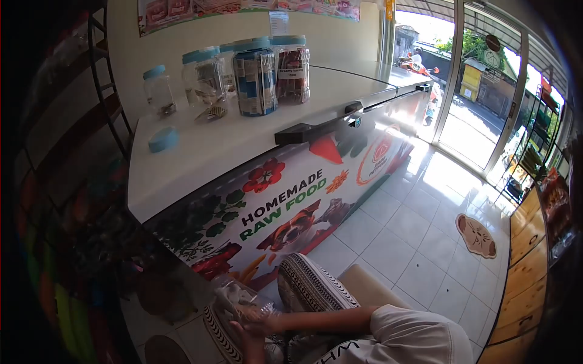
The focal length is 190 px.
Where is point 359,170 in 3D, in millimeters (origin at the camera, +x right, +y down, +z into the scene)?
(286, -59, 858)

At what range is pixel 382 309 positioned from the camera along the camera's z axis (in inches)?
12.61

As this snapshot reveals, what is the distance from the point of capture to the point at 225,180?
387mm

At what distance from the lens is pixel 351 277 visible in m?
0.554

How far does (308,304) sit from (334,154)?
0.494m

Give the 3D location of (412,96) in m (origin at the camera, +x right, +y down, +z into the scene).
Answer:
(0.747, -0.569, 0.967)

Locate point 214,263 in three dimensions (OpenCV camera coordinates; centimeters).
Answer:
(-26.4, 25.4, 49.9)

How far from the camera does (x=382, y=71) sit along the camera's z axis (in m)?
2.062

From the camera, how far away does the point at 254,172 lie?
432mm

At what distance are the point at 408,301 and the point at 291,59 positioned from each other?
3.997 feet

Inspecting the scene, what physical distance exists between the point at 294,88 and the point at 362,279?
0.634 m

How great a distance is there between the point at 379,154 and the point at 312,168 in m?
0.567

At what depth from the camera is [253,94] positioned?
398 mm

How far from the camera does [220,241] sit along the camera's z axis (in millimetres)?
468

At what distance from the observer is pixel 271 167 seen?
46.0 cm

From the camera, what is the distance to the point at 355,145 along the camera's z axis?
707 mm

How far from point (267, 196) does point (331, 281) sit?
1.065 feet
